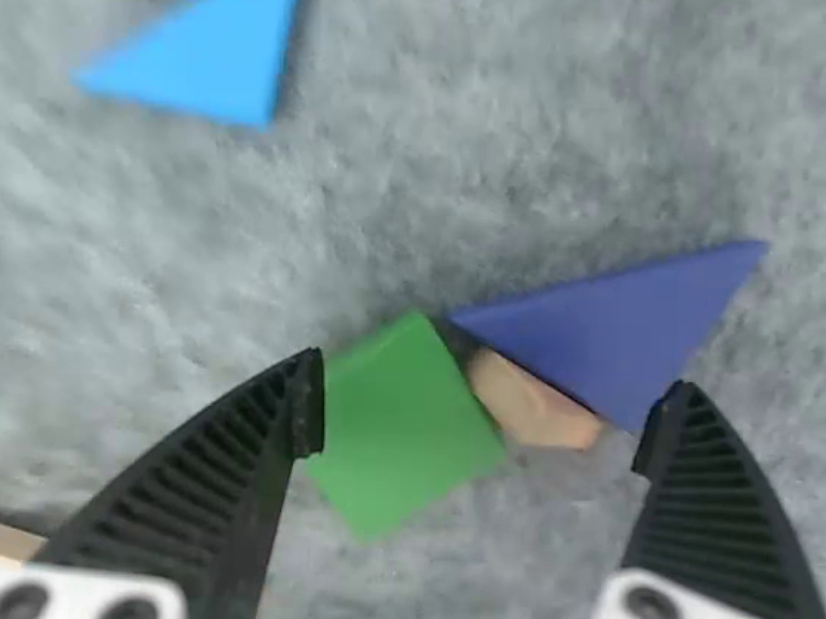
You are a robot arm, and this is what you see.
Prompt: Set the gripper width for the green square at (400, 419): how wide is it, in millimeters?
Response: That'd be about 36 millimeters.

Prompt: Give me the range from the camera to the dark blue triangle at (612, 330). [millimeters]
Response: About 137 millimeters.

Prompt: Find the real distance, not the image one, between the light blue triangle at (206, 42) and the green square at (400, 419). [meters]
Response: I get 0.080 meters.

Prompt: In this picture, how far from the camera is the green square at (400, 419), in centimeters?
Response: Around 13.3 centimeters.

